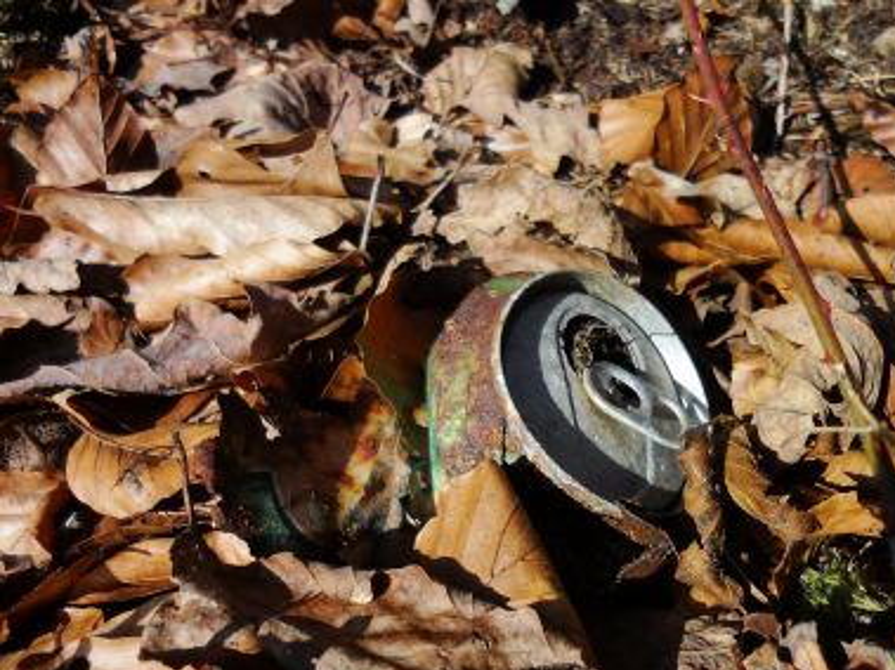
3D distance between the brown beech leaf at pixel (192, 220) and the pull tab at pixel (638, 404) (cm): 12
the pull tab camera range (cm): 37
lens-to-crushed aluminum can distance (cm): 36
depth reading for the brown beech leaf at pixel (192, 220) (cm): 39
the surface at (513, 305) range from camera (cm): 36
